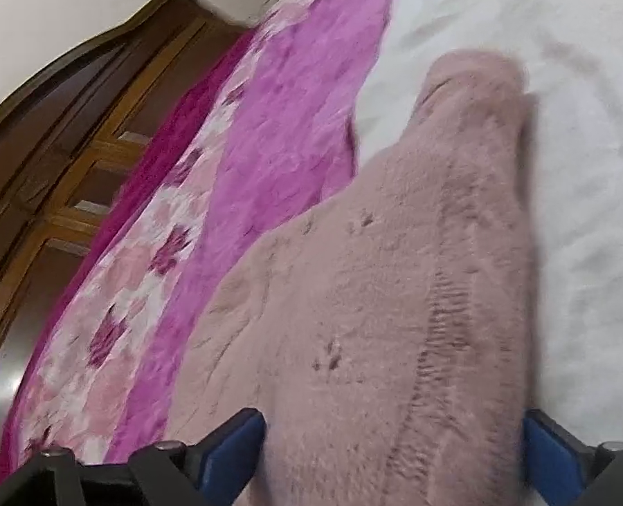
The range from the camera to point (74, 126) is 133 centimetres.
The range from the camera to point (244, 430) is 12 centimetres.
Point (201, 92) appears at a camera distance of 130 centimetres.
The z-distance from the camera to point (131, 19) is 159 centimetres.
